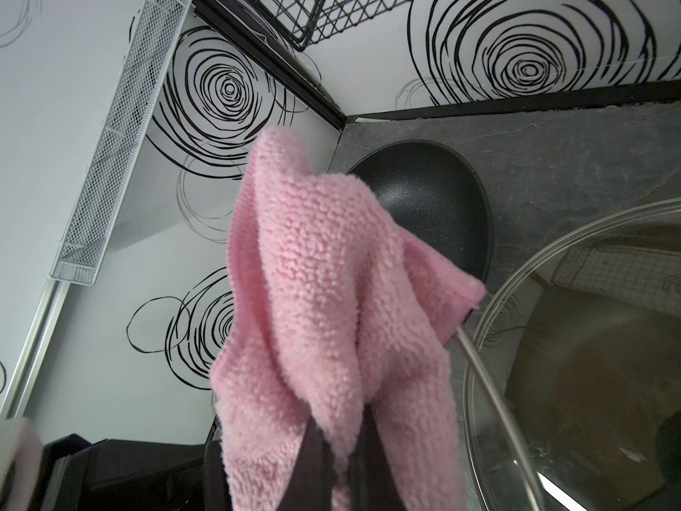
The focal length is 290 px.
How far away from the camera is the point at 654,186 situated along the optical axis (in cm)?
28.2

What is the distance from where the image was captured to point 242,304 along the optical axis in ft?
0.29

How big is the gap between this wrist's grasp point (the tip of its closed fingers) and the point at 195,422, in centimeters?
79.1

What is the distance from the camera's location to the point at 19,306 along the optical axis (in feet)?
1.52

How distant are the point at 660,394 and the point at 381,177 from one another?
0.39m

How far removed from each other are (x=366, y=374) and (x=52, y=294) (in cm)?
62.5

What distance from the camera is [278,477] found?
0.09m

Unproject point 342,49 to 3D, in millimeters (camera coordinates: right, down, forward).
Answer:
(3, -352, 521)

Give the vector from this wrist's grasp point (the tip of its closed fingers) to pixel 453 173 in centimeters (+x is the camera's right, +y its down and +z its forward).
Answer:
(14.6, -15.0, 27.5)

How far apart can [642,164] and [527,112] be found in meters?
0.16

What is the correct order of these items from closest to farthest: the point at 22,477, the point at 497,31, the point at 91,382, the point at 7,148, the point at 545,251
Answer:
the point at 22,477 < the point at 545,251 < the point at 497,31 < the point at 7,148 < the point at 91,382

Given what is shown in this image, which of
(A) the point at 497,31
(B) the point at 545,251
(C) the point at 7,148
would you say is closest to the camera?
(B) the point at 545,251

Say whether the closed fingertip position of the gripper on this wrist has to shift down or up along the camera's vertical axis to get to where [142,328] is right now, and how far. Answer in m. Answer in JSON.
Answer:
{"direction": "down", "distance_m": 0.090}

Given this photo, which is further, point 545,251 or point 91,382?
point 91,382

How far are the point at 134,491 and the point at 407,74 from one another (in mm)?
582

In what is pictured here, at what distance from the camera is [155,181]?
541mm

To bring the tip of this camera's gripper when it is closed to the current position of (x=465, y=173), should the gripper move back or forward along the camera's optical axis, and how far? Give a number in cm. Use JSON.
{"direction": "forward", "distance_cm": 24.6}

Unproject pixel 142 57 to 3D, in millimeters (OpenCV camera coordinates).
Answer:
(-307, -287, 441)

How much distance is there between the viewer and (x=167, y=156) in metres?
0.54

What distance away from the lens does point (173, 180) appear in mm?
558

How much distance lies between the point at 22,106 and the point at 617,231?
731 millimetres

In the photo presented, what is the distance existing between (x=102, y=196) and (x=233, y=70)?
1.074 ft

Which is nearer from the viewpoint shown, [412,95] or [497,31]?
[497,31]

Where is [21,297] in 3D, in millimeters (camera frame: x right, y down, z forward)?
(-519, 64, 464)

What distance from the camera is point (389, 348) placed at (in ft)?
0.26

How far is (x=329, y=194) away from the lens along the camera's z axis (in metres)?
0.08
